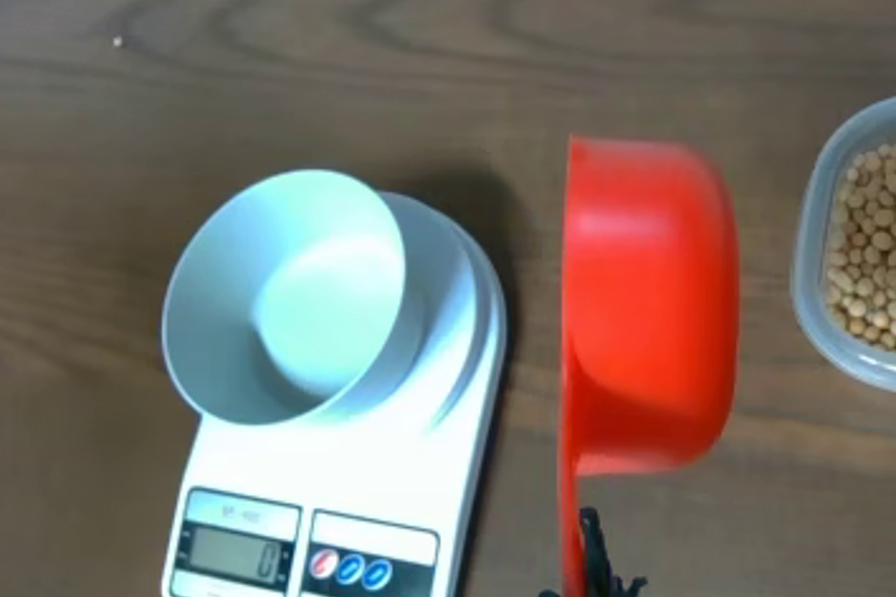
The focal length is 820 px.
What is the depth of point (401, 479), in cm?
37.8
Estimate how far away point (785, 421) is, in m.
0.361
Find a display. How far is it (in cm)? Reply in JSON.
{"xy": [226, 555], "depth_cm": 39.8}
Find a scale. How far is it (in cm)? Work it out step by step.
Location: (322, 519)
Edge pixels: (178, 384), (483, 446)
Apparent size = sqrt((483 - 178)^2 + (446 - 384)^2) = 311 px
True size: about 13.4 cm
Depth = focal length * true size / apparent size = 820 * 13.4 / 311 = 35.3 cm
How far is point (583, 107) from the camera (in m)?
0.440
